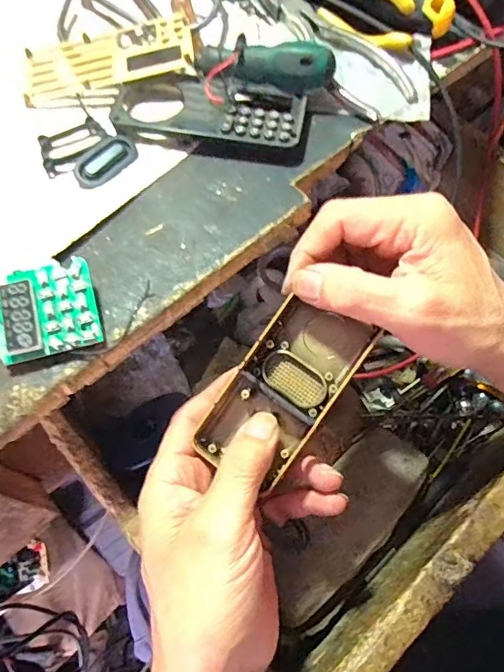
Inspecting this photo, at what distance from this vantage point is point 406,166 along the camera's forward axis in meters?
0.428

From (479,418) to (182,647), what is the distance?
29.6 centimetres

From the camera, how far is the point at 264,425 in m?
0.253

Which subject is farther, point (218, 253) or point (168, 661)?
point (218, 253)

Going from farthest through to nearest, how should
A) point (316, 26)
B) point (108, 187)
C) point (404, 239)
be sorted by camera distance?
point (316, 26) > point (108, 187) > point (404, 239)

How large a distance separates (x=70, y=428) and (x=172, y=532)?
11.1cm

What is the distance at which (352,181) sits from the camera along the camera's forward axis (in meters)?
0.458

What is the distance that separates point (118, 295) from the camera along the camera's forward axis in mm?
246

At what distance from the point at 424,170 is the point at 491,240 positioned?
9.0 centimetres

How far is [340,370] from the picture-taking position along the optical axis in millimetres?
266

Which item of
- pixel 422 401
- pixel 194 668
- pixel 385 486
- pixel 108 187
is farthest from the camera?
pixel 422 401

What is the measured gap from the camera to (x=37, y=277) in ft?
0.764

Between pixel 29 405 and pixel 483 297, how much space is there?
218 mm

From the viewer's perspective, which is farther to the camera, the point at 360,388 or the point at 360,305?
the point at 360,388

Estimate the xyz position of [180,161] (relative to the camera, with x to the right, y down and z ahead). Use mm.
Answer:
(-41, -99, 282)

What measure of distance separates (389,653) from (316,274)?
0.198 meters

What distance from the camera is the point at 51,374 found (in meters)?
0.226

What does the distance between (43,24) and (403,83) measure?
23.3 cm

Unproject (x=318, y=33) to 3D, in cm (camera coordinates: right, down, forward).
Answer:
(4.2, -19.3, 31.8)

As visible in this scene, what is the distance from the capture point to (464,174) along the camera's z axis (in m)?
0.414

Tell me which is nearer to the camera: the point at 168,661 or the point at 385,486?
the point at 168,661

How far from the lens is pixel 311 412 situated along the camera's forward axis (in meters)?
0.262

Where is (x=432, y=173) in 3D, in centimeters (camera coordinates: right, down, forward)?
(15.1, -13.6, 41.6)
